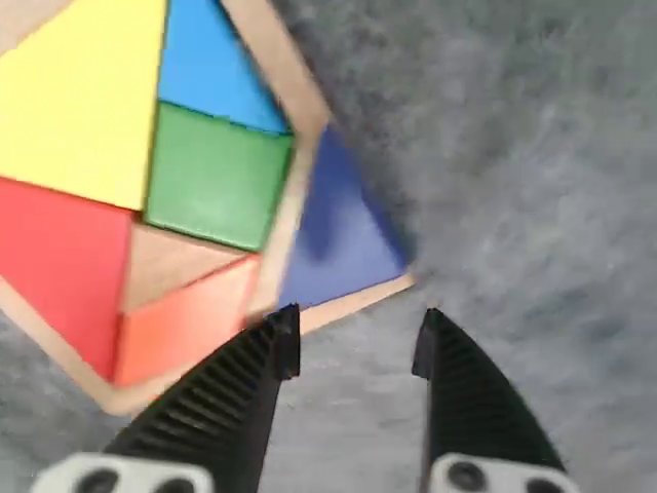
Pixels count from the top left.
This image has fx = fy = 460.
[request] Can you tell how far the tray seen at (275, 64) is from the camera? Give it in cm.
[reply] About 12.2 centimeters.
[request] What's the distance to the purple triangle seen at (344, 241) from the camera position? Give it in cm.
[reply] About 14.5 centimeters.
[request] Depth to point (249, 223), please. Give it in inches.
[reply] About 5.6 inches.
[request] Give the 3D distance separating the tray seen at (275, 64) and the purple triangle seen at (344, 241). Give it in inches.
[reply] About 2.2 inches.
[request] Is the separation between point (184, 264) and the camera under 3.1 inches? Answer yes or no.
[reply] No.
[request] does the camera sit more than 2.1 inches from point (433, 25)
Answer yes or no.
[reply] Yes.
